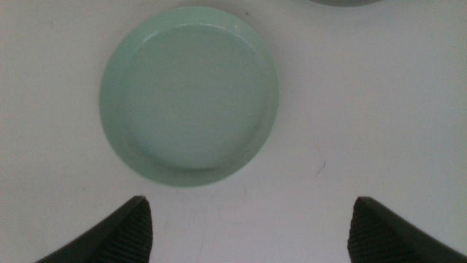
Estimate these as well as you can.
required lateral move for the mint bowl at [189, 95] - left
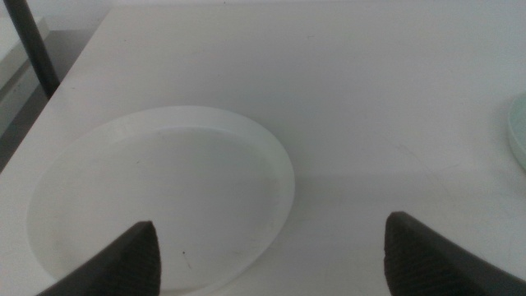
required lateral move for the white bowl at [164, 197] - left
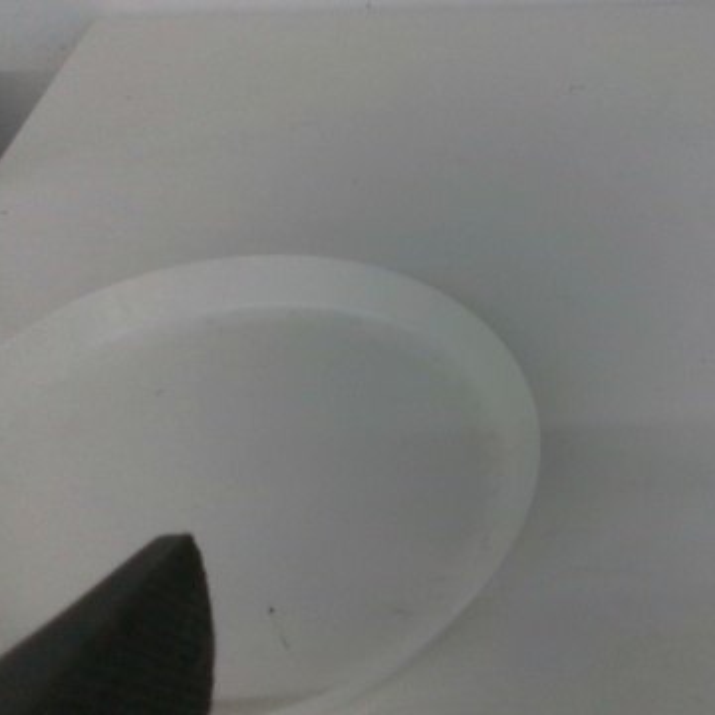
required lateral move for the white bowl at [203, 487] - left
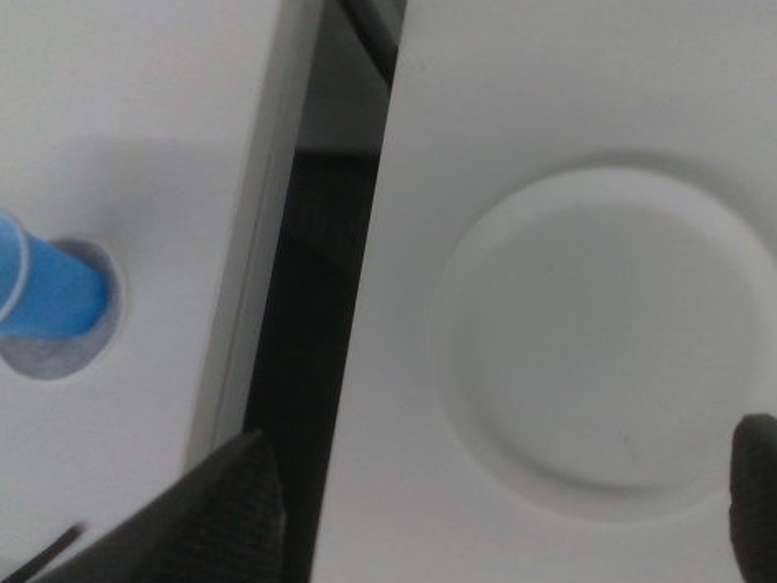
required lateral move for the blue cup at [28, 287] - left
